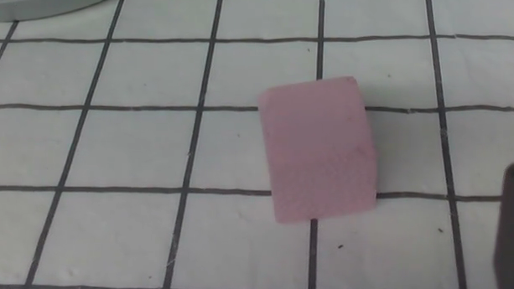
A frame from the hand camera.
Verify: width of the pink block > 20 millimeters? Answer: Yes.
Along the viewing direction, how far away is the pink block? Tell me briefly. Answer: About 248 millimeters.
